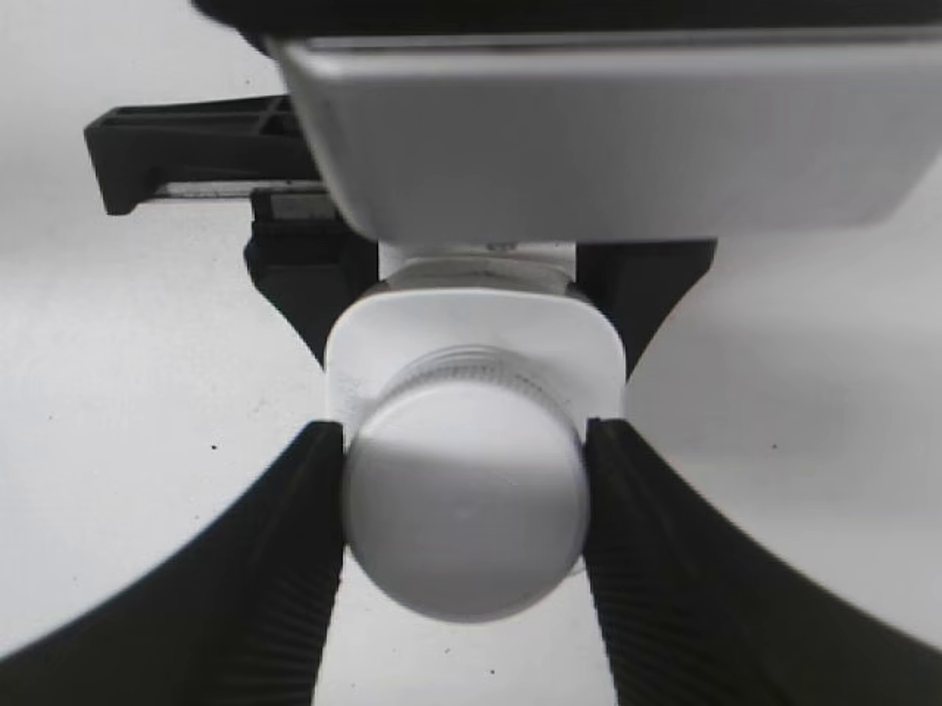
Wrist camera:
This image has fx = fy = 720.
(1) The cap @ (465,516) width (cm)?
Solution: 3.5 centimeters
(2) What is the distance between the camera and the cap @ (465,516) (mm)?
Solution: 103 millimeters
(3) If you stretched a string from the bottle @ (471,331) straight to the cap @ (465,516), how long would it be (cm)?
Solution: 3.6 centimeters
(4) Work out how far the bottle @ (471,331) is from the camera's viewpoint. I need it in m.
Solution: 0.127 meters
